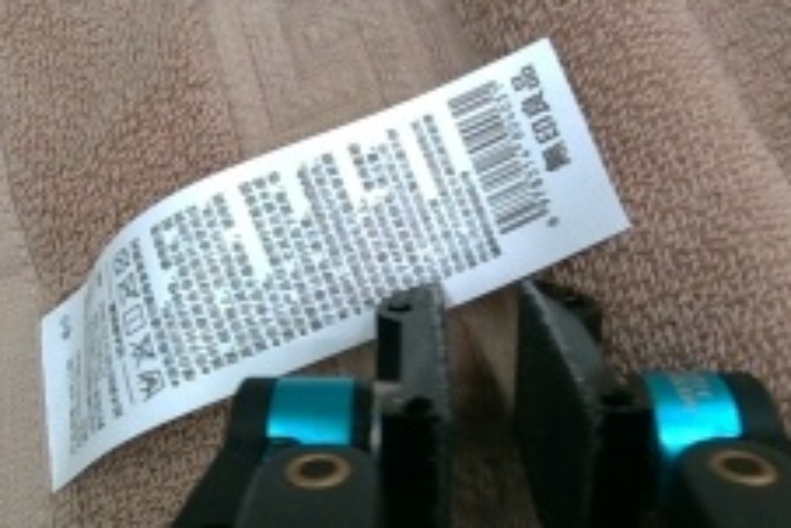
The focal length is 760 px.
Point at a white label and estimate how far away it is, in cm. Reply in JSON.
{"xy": [449, 190], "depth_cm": 11.1}
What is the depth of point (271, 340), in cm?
10.5
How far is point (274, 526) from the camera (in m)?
0.06
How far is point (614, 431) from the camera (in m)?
0.08
